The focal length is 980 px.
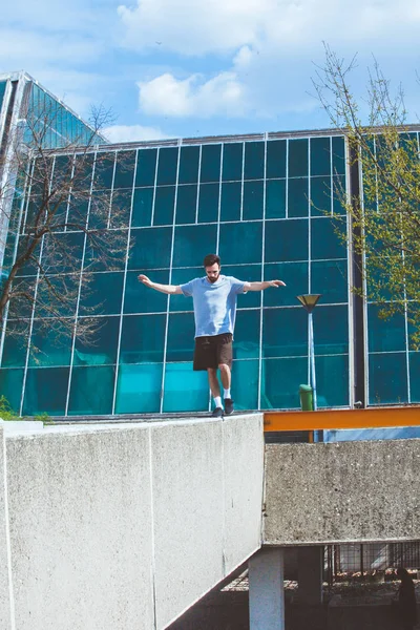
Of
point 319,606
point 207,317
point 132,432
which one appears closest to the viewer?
point 132,432

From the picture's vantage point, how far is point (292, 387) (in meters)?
26.1

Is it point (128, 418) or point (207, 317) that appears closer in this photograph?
point (207, 317)

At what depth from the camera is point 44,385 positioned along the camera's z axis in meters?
27.6

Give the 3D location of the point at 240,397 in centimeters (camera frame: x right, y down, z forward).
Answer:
(83, 221, 2641)

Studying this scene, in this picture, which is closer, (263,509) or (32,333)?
(263,509)

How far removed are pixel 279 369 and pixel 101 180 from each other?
857 centimetres

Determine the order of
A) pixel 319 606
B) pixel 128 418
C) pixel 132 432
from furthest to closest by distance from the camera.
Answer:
pixel 128 418, pixel 319 606, pixel 132 432

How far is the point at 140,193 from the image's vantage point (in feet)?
97.1

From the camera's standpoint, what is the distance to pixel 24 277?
2902 centimetres

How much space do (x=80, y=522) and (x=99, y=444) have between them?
455 millimetres

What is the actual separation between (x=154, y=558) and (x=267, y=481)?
17.9 feet

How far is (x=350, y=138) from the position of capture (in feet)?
56.0

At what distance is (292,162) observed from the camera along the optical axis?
95.1 ft

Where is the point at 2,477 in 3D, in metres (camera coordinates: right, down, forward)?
(-0.77, 0.60, 3.63)

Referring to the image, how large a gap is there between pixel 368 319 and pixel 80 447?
2243 centimetres

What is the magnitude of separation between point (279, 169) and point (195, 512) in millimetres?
22798

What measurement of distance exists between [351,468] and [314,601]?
12772 millimetres

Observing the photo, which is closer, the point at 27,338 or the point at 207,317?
the point at 207,317

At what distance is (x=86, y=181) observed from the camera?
3048cm

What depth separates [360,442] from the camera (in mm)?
11242

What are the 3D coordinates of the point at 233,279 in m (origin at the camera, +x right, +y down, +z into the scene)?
(0.23, -0.34, 9.54)

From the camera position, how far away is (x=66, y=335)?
2764 centimetres
